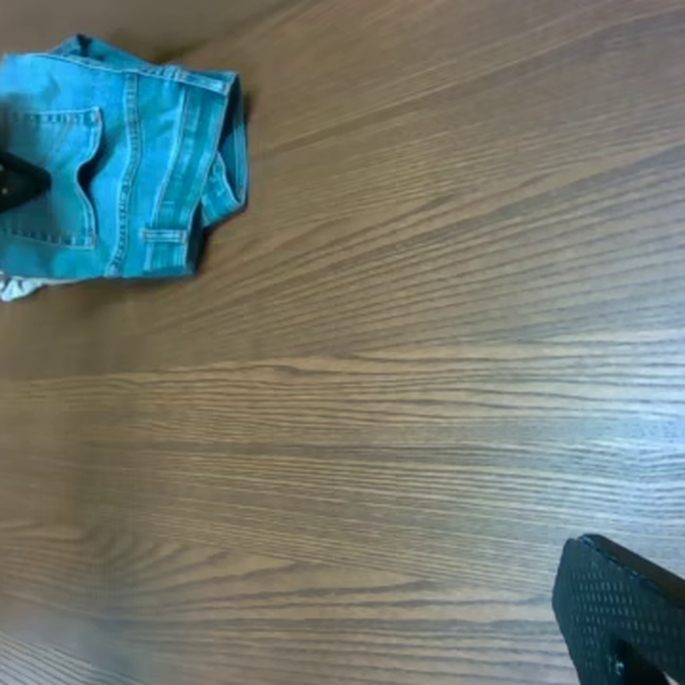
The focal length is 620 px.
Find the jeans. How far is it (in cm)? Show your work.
Position in the image: (128, 124)
Edge pixels: (120, 277), (122, 53)
Size in the image = √((122 - 120)² + (277 - 53)²) = 224 px
True size ≈ 22.4 cm
Distance = focal length · true size / size in the image = 620 · 22.4 / 224 = 62.0 cm
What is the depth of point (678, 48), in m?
0.401
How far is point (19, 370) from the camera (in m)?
0.771
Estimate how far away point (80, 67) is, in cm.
58.8
